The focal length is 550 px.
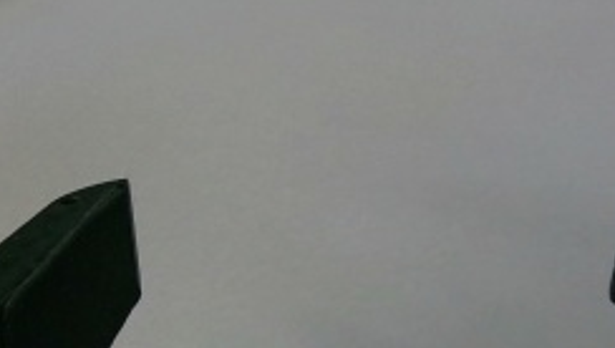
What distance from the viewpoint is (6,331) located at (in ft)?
0.201

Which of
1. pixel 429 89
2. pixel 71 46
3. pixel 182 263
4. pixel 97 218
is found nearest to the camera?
pixel 97 218

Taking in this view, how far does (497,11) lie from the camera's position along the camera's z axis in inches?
9.96

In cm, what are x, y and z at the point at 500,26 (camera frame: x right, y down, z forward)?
(8.7, -6.7, 24.3)

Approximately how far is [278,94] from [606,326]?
0.157m

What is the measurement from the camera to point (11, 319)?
62mm

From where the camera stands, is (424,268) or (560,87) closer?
(424,268)

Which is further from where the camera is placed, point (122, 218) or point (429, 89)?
point (429, 89)

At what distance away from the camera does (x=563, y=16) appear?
239mm

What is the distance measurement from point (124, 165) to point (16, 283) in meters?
0.171

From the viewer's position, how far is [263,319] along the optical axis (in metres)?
0.160

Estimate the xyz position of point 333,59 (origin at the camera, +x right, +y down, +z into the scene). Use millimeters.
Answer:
(13, -53, 254)

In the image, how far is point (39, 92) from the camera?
293mm

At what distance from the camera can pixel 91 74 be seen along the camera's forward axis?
11.60 inches

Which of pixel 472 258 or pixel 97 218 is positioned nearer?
pixel 97 218

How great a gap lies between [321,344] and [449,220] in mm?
56

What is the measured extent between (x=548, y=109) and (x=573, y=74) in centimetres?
2.4

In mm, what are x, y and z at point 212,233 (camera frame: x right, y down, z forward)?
(-32, 20, 190)

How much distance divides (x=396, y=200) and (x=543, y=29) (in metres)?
0.115

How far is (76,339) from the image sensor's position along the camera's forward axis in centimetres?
7.5

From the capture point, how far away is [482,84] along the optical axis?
21.6 centimetres

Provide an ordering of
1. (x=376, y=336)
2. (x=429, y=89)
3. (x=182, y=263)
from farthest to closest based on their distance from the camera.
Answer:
(x=429, y=89)
(x=182, y=263)
(x=376, y=336)

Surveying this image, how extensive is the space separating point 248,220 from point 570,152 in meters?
0.111
